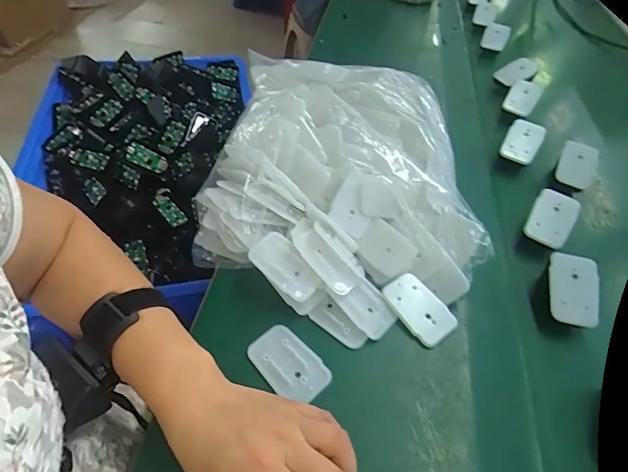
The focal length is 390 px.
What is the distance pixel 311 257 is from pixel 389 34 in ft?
2.925

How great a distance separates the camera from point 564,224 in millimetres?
413

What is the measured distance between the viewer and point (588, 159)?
48.0cm

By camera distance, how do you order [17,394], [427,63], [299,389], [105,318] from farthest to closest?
[427,63], [299,389], [105,318], [17,394]

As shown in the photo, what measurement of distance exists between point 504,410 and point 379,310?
12.9 cm

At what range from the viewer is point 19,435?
161 mm

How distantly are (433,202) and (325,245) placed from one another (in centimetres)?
12.0

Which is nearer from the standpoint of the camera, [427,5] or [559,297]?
[559,297]

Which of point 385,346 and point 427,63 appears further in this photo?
point 427,63

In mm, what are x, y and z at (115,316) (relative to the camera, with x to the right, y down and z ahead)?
(-146, 59, 285)

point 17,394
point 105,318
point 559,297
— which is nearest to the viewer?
point 17,394

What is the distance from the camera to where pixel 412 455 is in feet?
0.962

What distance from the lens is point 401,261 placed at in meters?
0.380

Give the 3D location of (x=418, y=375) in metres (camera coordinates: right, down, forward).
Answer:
(0.088, 0.117, 0.327)

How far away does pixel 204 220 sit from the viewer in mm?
397

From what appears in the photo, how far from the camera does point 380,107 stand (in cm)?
44.8

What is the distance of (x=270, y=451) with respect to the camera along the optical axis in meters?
0.240

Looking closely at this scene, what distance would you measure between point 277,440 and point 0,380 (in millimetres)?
153

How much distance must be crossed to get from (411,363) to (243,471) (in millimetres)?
165

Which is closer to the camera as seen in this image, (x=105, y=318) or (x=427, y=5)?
(x=105, y=318)

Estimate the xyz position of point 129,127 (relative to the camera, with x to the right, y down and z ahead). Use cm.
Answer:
(-32.9, -19.3, 69.1)

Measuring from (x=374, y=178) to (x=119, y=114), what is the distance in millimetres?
567

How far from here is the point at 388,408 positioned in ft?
1.025
